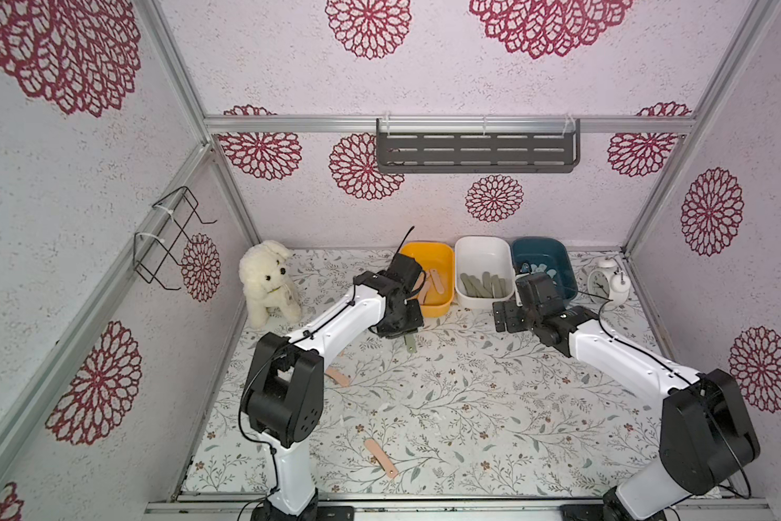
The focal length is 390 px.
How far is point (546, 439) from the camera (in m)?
0.869
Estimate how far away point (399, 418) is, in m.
0.897
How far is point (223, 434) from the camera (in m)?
0.873
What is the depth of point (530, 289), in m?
0.703
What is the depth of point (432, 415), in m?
0.905
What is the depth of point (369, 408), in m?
0.909
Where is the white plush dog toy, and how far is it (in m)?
(268, 291), 0.963 m
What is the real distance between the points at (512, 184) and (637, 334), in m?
0.533
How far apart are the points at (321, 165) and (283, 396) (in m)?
0.721
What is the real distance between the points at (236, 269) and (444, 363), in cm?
54.9
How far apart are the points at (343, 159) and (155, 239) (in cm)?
48.3
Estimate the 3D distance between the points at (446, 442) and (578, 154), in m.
0.730
